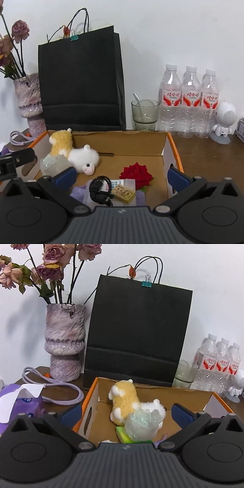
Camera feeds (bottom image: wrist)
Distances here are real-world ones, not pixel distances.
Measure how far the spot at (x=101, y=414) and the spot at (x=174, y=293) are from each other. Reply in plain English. The vector from the spot at (x=101, y=414) to the spot at (x=174, y=293) has a length of 353 millimeters.
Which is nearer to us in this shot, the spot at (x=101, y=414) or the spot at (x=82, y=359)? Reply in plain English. For the spot at (x=101, y=414) versus the spot at (x=82, y=359), closer to the camera is the spot at (x=101, y=414).
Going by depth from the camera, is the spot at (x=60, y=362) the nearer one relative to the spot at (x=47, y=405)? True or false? False.
